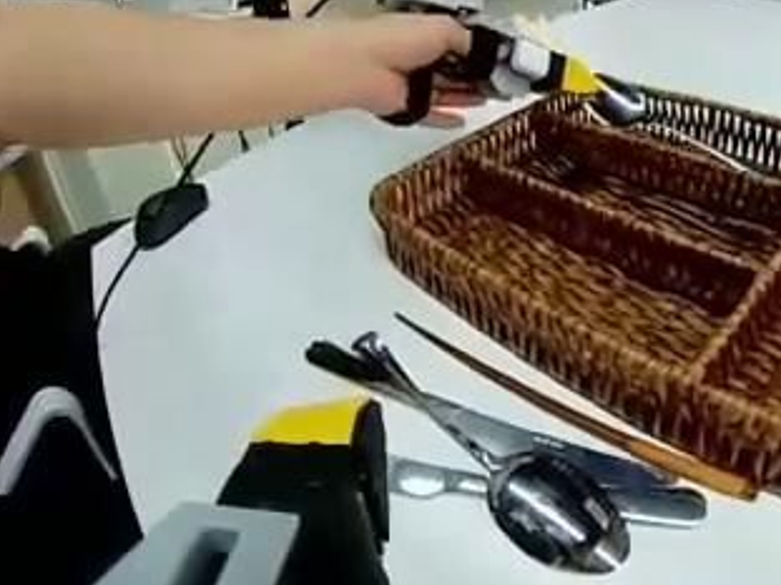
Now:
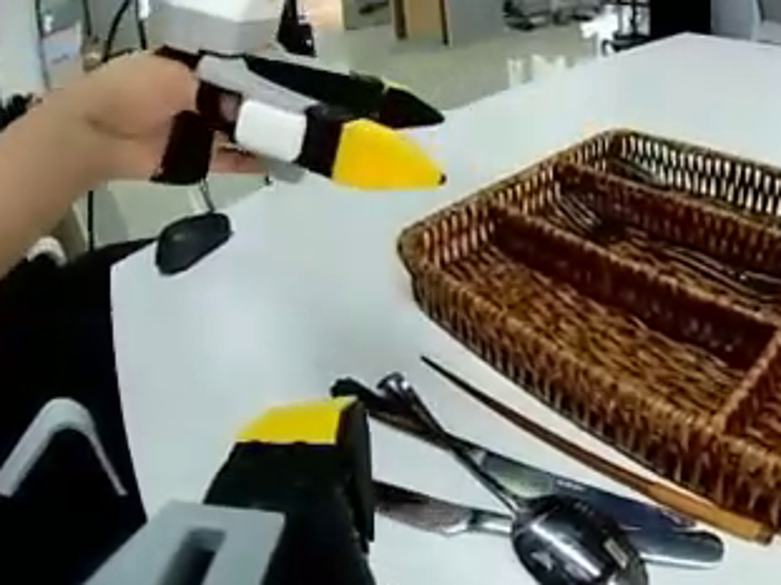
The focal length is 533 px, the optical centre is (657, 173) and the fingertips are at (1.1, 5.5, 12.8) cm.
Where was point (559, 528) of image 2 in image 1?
[537, 488]
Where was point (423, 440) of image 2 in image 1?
[396, 400]
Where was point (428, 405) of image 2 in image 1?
[402, 363]
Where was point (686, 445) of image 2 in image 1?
[665, 397]
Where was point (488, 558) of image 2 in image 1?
[467, 521]
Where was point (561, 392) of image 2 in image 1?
[535, 345]
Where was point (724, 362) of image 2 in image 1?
[704, 310]
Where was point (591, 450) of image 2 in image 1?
[568, 405]
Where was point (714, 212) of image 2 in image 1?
[692, 157]
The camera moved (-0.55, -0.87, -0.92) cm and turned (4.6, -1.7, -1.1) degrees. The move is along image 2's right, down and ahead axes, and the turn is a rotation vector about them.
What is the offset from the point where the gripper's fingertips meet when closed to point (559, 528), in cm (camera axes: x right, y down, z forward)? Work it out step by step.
Match in image 1: (537, 488)
Lens distortion: too large to triangulate
Estimated depth ≈ 20.0 cm
Right of the camera ≈ -4.4 cm
Down from the camera ≈ 16.2 cm
Offset = (right, down, depth) − fingertips = (-4.4, 16.2, 20.0) − (1.1, 5.5, 12.8) = (-5.5, 10.7, 7.2) cm
Between the fingers? no
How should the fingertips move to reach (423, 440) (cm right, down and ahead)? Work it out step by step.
Match in image 1: (396, 400)
Lens distortion: too large to triangulate
Estimated depth ≈ 24.2 cm
Right of the camera ≈ -12.7 cm
Down from the camera ≈ 14.5 cm
Offset = (right, down, depth) − fingertips = (-12.7, 14.5, 24.2) − (1.1, 5.5, 12.8) = (-13.8, 9.0, 11.4) cm
Between the fingers? no
